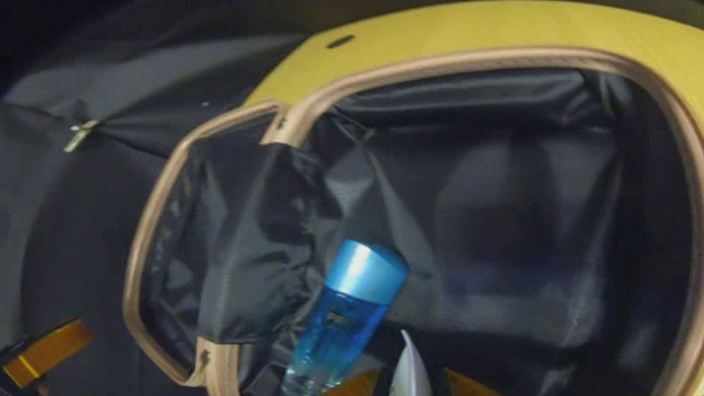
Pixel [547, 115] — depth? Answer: Pixel [547, 115] sits about 16.6 centimetres away.
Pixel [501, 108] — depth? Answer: Pixel [501, 108] sits about 18.1 centimetres away.
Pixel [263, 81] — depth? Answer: Pixel [263, 81] sits about 54.1 centimetres away.
